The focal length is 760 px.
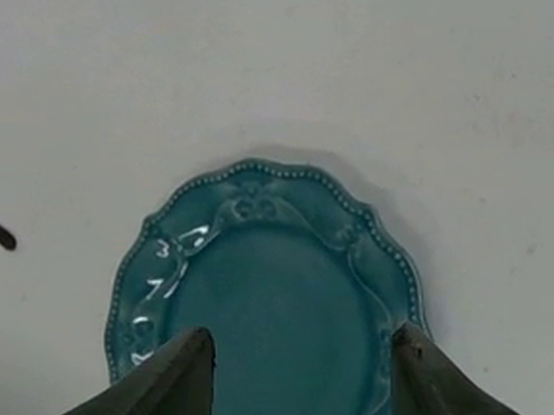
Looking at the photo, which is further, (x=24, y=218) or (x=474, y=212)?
(x=24, y=218)

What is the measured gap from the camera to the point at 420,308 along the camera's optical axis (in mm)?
367

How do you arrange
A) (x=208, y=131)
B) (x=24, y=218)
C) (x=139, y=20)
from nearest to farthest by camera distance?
(x=208, y=131), (x=139, y=20), (x=24, y=218)

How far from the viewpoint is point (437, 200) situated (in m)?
0.386

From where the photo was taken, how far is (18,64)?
1.822ft

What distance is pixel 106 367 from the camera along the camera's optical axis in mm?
490

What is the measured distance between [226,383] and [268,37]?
0.661 ft

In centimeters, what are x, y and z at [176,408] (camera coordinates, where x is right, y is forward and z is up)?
(-1.4, 10.8, -2.9)

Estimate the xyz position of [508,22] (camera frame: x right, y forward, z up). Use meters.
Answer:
(0.115, 0.375, 0.092)

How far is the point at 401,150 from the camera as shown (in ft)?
1.306

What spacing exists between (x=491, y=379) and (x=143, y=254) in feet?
0.698

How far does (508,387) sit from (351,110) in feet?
0.549

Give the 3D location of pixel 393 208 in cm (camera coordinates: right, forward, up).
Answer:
(6.1, 39.8, -0.1)

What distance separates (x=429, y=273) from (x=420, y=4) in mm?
142

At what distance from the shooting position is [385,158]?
1.320 feet

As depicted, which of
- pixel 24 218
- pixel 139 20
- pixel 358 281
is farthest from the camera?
pixel 24 218

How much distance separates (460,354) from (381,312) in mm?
45

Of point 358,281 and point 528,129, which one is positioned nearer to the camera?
point 528,129

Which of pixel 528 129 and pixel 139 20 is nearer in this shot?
pixel 528 129

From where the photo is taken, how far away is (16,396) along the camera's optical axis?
0.531m

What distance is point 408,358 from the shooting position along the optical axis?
12.1 centimetres

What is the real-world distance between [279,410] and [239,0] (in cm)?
24.0

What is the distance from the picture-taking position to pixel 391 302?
1.243 feet
